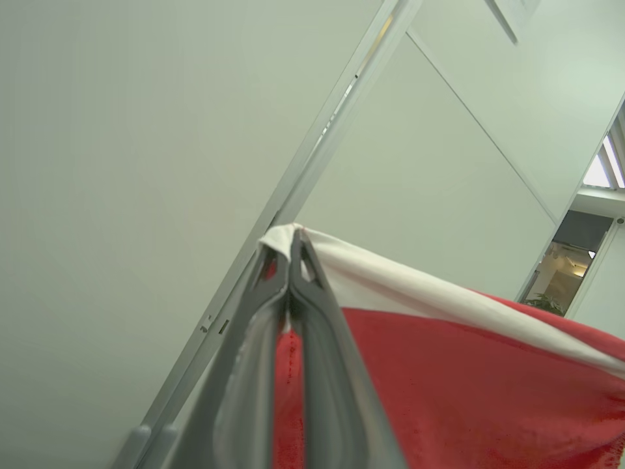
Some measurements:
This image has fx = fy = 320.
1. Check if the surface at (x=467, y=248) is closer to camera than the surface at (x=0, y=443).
Nope.
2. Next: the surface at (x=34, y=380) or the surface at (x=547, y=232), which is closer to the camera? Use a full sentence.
The surface at (x=34, y=380) and the surface at (x=547, y=232) differ in depth, and the closer of them is the surface at (x=34, y=380).
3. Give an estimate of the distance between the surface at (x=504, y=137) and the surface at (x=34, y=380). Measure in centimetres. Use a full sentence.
In the real scene, the surface at (x=504, y=137) and the surface at (x=34, y=380) are separated by 106.2 centimetres, point to point.
